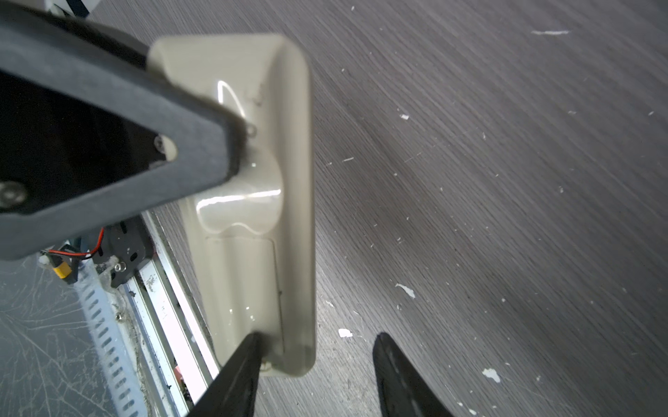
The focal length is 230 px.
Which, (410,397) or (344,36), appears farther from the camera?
(344,36)

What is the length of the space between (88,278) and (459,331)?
385 mm

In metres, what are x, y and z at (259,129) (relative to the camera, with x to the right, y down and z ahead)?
(-0.016, -0.020, 0.062)

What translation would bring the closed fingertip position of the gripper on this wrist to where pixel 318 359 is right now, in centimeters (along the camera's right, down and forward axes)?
(0.1, 6.8, 10.4)

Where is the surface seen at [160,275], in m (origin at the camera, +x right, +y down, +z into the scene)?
(-0.172, 0.066, 0.254)

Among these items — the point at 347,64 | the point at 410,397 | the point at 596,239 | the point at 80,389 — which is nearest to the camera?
the point at 410,397

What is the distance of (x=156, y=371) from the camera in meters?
0.235

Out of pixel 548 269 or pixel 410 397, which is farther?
pixel 548 269

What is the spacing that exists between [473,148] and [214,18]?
11.91 inches

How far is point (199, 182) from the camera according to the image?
63 millimetres

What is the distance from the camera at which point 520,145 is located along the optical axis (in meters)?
0.175

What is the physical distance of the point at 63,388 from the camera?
0.867 feet

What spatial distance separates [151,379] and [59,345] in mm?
139

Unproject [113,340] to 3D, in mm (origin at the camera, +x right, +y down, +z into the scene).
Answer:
(-223, 132, 254)

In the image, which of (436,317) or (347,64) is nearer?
(436,317)

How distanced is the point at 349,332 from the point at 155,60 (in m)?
0.199

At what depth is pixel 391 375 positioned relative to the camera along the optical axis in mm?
73

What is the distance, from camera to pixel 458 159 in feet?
0.607

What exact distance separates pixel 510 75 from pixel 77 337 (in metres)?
0.493

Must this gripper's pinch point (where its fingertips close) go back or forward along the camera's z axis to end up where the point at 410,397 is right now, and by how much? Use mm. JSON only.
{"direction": "back", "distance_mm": 34}

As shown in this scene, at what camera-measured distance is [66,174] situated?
7.7cm

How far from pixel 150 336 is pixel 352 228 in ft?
0.775

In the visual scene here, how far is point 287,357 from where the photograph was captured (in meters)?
0.091

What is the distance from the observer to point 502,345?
0.165m

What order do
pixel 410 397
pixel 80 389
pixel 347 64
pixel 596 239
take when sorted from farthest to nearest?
pixel 80 389
pixel 347 64
pixel 596 239
pixel 410 397

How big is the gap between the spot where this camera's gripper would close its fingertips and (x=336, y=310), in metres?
0.109

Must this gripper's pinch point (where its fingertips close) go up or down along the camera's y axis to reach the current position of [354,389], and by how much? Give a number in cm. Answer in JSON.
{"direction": "down", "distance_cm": 8.4}
